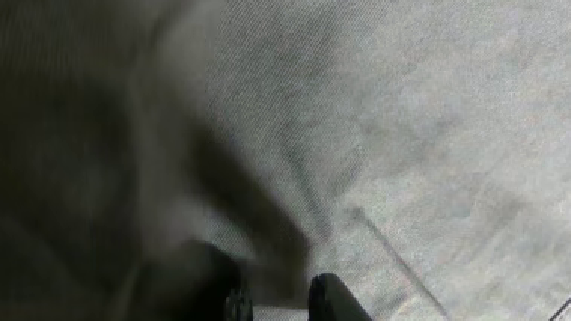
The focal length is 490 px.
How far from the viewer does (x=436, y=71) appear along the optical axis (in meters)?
0.104

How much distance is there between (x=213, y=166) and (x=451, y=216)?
2.47 inches

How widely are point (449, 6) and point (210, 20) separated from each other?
53 millimetres

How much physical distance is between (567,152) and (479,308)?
4.9 cm

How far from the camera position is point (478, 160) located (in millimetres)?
118

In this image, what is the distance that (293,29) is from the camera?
8.4 centimetres

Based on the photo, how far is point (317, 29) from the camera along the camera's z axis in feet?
0.285

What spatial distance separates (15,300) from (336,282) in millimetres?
53

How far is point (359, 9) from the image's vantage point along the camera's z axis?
9.0cm

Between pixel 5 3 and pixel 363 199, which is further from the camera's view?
pixel 363 199

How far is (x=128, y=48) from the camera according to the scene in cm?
7.2

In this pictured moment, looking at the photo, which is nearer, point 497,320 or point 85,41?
point 85,41

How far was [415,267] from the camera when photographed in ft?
0.384

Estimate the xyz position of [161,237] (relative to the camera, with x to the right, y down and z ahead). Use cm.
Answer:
(-2.1, 1.3, 8.4)

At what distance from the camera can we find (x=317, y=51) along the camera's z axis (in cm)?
8.8

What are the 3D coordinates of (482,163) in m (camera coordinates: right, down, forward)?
(0.048, 0.001, 0.119)

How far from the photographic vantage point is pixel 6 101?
6.7 cm

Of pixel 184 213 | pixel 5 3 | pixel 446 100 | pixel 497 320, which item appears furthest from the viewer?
pixel 497 320

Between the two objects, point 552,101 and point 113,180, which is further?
point 552,101

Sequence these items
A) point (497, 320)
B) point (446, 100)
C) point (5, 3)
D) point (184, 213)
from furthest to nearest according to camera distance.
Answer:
point (497, 320) → point (446, 100) → point (184, 213) → point (5, 3)

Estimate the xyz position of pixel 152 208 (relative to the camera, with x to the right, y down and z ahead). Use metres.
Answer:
(-0.022, 0.008, 0.082)

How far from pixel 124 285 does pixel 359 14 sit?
64mm
